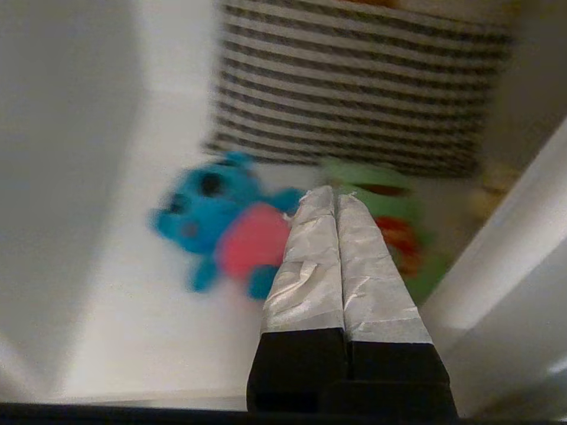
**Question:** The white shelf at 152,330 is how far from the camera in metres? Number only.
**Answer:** 0.362

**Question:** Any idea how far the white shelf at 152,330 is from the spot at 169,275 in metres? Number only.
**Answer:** 0.064

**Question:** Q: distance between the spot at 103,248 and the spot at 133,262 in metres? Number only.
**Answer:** 0.037

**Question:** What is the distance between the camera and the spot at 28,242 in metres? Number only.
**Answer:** 0.277

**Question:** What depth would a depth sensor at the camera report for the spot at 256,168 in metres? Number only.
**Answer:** 0.557

